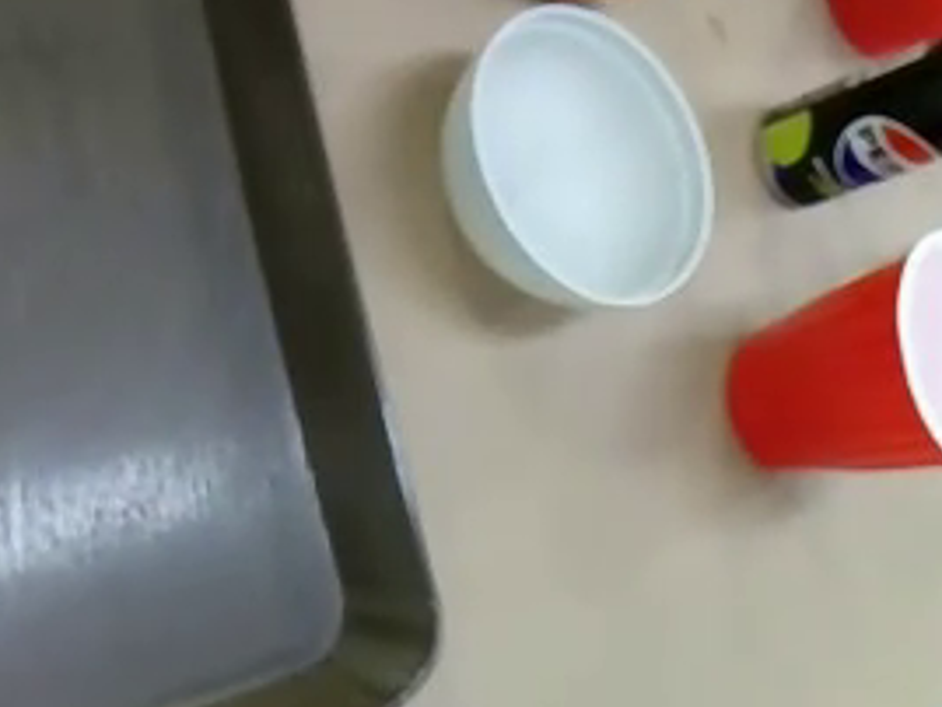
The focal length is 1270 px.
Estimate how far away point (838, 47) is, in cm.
66.2
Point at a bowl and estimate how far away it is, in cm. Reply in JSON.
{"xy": [579, 173], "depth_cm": 49.9}
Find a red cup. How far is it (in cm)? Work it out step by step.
Location: (898, 369)
Edges: (880, 271), (880, 467)
Size in the image = 467 - 271 = 196 px
Actual size ≈ 8.1 cm
Depth = focal length · actual size / size in the image = 1270 · 8.1 / 196 = 52.5 cm
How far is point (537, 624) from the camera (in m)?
0.497
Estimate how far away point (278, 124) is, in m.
0.403
